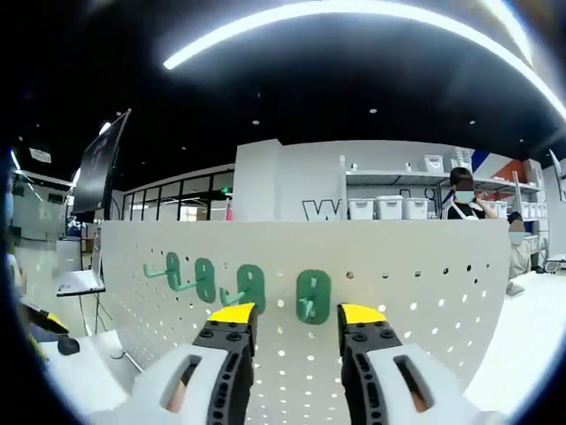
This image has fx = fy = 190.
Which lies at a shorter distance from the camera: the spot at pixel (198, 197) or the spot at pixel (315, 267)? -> spot at pixel (315, 267)
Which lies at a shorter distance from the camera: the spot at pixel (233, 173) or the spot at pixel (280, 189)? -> spot at pixel (280, 189)
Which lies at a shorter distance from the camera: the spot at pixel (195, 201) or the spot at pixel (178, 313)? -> spot at pixel (178, 313)
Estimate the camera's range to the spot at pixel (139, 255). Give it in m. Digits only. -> 0.20
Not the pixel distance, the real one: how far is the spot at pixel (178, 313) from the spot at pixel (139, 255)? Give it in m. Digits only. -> 0.11
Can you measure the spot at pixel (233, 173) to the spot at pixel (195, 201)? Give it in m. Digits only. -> 1.17
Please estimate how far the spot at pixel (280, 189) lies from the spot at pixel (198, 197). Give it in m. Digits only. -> 2.18
